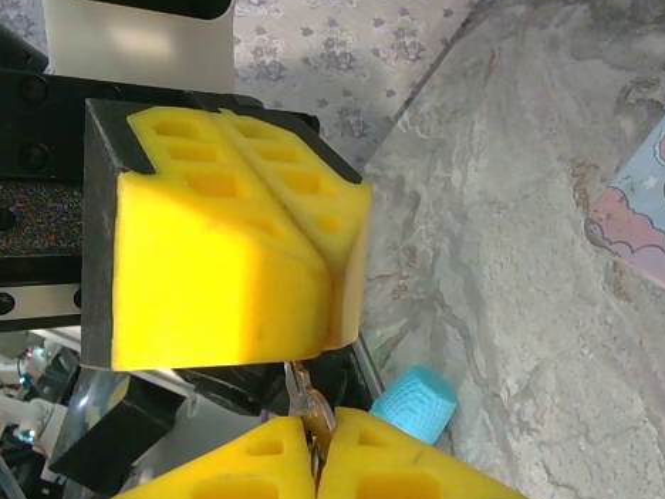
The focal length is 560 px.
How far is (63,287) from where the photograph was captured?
0.467 feet

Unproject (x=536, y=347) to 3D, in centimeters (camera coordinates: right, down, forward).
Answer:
(12.1, 5.8, 33.8)

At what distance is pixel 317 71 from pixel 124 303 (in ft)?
2.052

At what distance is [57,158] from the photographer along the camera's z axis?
5.00 inches

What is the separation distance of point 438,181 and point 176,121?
43.5 cm

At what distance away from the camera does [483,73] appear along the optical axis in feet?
1.813

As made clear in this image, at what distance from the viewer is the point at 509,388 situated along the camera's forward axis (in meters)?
0.339

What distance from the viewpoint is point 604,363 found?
0.295m

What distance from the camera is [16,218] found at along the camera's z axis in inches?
5.03

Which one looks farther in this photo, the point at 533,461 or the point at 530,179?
the point at 530,179

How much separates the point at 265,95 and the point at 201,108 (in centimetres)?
56.7

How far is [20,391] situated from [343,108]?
106.0cm

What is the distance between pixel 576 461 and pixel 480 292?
0.142 metres

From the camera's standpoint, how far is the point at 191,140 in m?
0.106

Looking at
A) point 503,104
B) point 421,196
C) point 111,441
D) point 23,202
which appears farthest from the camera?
point 111,441

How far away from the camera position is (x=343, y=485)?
0.228 feet

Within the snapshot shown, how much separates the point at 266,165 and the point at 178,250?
0.029m

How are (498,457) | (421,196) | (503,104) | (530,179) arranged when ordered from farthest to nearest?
(421,196), (503,104), (530,179), (498,457)

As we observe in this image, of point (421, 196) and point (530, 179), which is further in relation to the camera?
point (421, 196)

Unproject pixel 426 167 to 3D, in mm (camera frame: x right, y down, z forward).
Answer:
(94, -83, 559)

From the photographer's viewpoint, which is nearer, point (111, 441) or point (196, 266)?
point (196, 266)

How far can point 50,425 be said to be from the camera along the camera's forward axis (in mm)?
1251

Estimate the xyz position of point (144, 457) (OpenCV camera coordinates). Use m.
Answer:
(-0.286, 0.315, 0.834)
